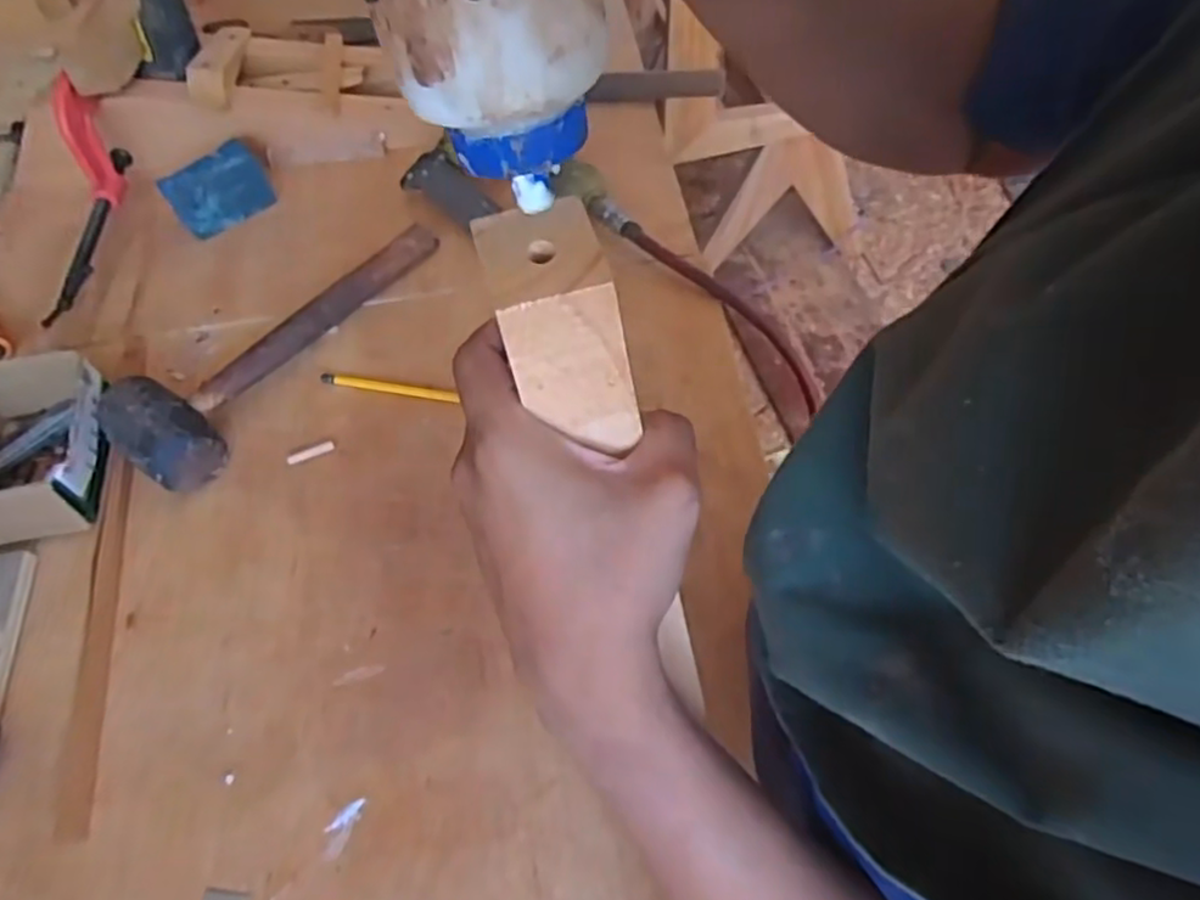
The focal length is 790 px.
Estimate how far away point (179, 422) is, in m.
0.653
